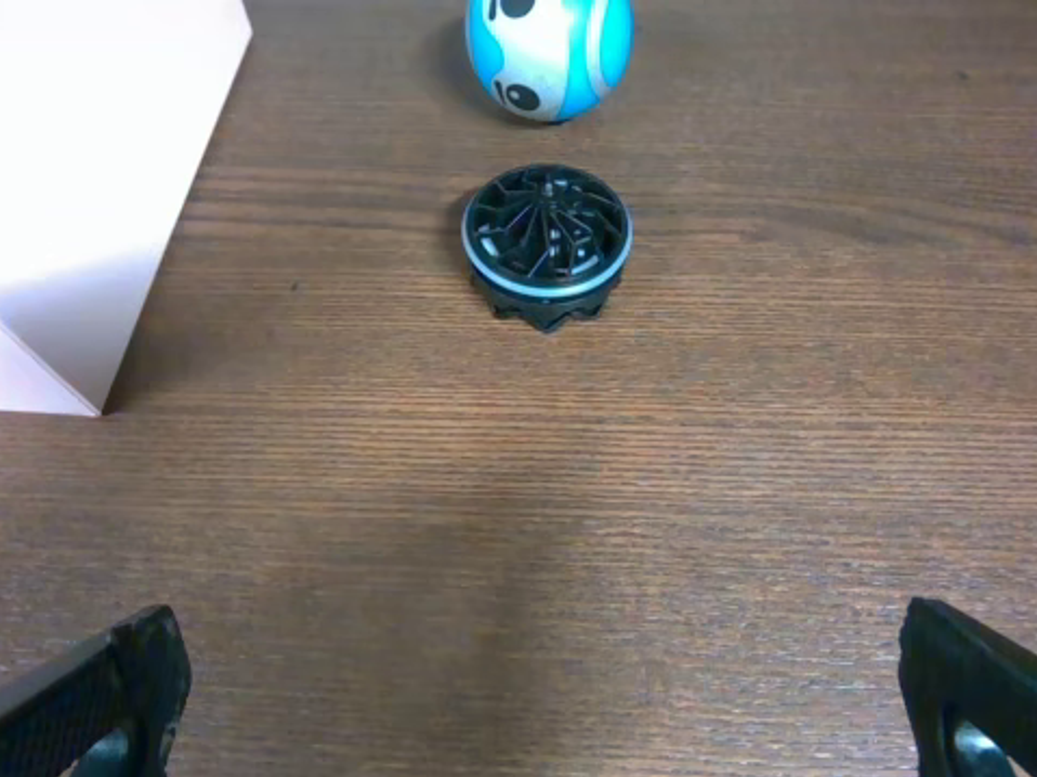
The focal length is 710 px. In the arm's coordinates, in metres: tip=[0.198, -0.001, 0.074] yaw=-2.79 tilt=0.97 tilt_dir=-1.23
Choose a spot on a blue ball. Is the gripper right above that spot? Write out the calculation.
Blue ball: at (546, 44)
Spot straight below the gripper: (520, 716)
Offset right in the image ≈ 0.007 m
Offset up in the image ≈ 0.199 m
Image right, in the arm's axes = (cos(yaw), sin(yaw)) = (cos(-2.79), sin(-2.79)) = (-0.939, -0.344)
Image up, in the arm's axes = (-sin(yaw), cos(yaw)) = (0.344, -0.939)
Move = offset right × image right + offset up × image up = 0.007 × (-0.939, -0.344) + 0.199 × (0.344, -0.939) = (0.062, -0.189) m
New position = tip + move = (0.198, -0.001) + (0.062, -0.189) = (0.260, -0.190) m
Distance to move = √(0.062² + (-0.189)²) = 0.199 m
Lined up (within 0.02 m)? 0.199 ≥ 0.02, so no
